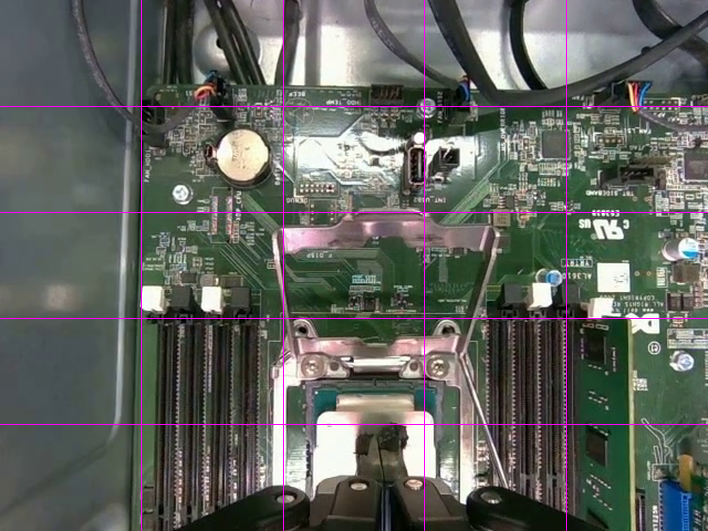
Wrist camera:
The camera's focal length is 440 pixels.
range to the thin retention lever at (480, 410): 6.6 inches
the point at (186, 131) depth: 6.8 inches
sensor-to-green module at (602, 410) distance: 5.9 inches
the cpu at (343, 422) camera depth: 6.3 inches
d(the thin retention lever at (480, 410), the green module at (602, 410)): 1.6 inches
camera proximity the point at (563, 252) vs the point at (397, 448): the point at (397, 448)
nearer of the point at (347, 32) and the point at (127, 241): the point at (127, 241)
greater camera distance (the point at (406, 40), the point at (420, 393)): the point at (406, 40)
